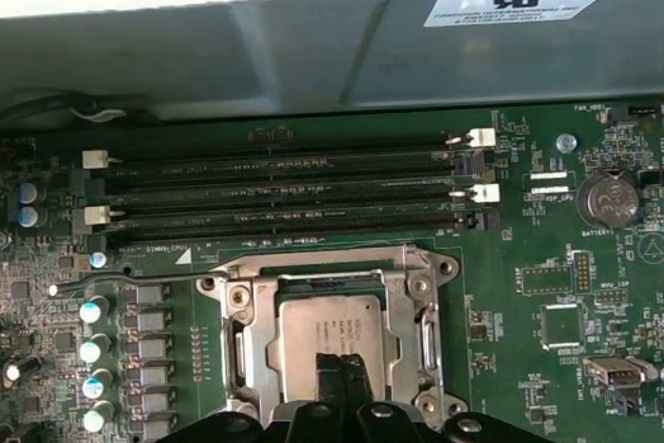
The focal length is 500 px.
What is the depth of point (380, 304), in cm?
19.2
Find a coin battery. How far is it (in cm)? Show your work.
Pixel: (605, 199)
Endpoints: (607, 171), (607, 227)
Apparent span = 227 - 171 = 56 px
True span ≈ 2.2 cm
Distance from the camera = focal length · true span / apparent span = 500 · 2.2 / 56 = 19.6 cm
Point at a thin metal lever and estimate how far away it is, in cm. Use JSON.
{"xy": [160, 278], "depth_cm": 17.5}
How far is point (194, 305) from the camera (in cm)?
19.7
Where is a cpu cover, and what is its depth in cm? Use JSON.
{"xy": [257, 352], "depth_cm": 18.9}
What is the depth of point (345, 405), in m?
0.118
